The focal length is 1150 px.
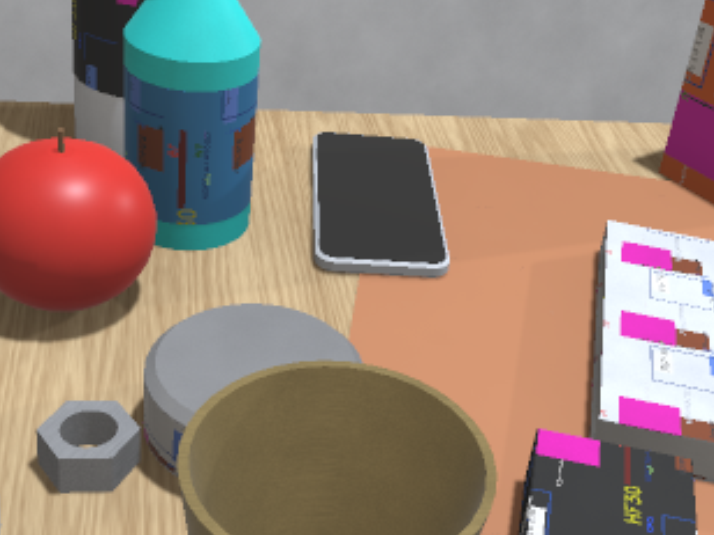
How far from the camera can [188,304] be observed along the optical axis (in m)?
0.541

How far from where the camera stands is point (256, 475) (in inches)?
14.18

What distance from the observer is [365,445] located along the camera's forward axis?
1.196 feet

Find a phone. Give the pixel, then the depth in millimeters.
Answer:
(376,207), 616 millimeters

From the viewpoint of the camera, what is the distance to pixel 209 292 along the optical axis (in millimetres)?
551

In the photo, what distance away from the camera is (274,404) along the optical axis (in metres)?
0.353

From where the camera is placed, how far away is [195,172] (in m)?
0.555

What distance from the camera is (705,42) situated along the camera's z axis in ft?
2.137

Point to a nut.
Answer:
[89,429]
